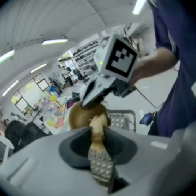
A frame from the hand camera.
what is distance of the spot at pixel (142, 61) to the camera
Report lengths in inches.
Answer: 4 inches
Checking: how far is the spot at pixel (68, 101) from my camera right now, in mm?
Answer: 647 millimetres
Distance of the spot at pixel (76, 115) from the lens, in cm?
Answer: 16 centimetres
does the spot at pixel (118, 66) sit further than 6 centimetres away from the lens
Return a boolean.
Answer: True
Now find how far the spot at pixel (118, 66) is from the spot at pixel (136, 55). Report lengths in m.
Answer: 0.04 metres
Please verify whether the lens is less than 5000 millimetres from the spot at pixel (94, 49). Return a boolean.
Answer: True
